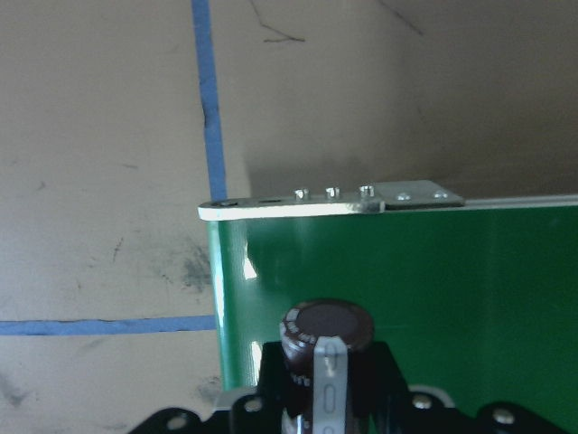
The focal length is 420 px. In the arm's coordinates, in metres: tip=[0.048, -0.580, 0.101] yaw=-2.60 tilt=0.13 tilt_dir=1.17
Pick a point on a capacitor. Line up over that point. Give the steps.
Capacitor: pixel (325, 336)
Spot straight below the gripper: (323, 368)
Offset right in the image ≈ 0.001 m
Offset up in the image ≈ 0.023 m
Image right, in the arm's axes = (cos(yaw), sin(yaw)) = (cos(-2.60), sin(-2.60)) = (-0.857, -0.516)
Image up, in the arm's axes = (-sin(yaw), cos(yaw)) = (0.516, -0.857)
Move = offset right × image right + offset up × image up = 0.001 × (-0.857, -0.516) + 0.023 × (0.516, -0.857) = (0.011, -0.020) m
New position = tip + move = (0.048, -0.580) + (0.011, -0.020) = (0.059, -0.600) m
Distance to move = √(0.011² + (-0.020)²) = 0.023 m
Lined up already (within 0.02 m)? 0.023 ≥ 0.02, so no
